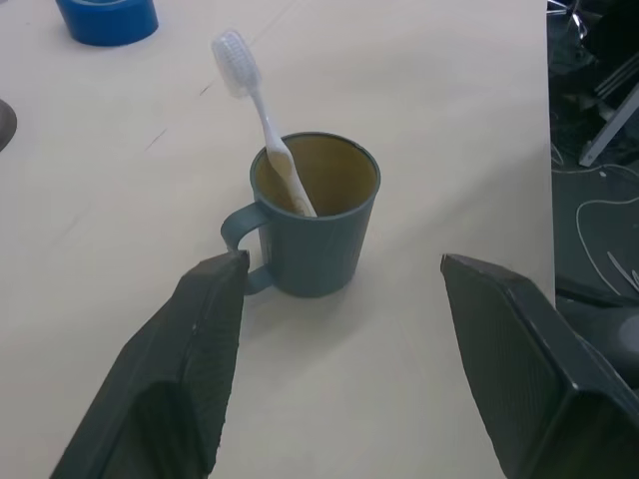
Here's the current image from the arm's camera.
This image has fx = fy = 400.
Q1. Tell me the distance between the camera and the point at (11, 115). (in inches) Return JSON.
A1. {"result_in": 14.6}

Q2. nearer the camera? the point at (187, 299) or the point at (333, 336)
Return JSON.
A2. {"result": "point at (187, 299)"}

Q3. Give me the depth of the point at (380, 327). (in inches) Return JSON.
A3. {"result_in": 10.4}

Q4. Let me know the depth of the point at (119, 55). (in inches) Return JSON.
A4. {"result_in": 18.0}

